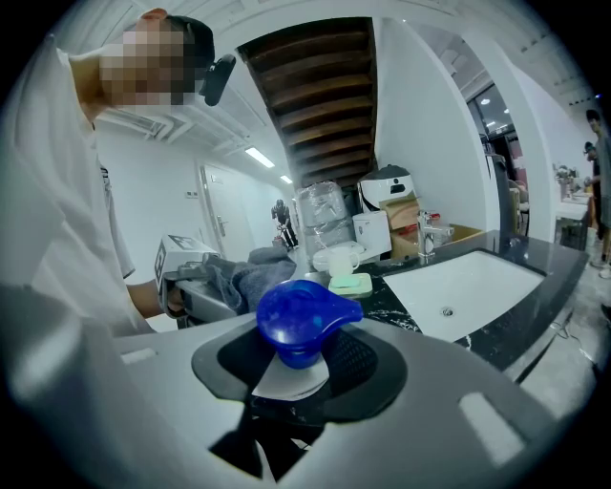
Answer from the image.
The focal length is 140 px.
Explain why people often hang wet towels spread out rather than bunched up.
Spreading a towel out exposes more of it to the air, so it dries faster and is less likely to smell musty.
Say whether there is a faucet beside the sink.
Yes, there is.
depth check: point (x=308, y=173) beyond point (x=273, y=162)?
no
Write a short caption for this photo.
Fisheye view of a washing area beneath stairs
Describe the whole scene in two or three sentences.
A wide fisheye view shows a bright white room with a sink set in a dark counter and a glossy blue object close to the camera. A person in a white top and dark cap stands on the left, holding a grey container with dark fabric in it. Behind them are the underside of a wooden staircase, some boxes and wrapped items, and a few people in the distance.
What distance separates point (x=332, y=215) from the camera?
~1.46m
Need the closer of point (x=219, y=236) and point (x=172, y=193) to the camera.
point (x=172, y=193)
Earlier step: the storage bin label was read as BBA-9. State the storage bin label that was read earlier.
BBA-9
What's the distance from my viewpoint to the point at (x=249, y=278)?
~0.12m
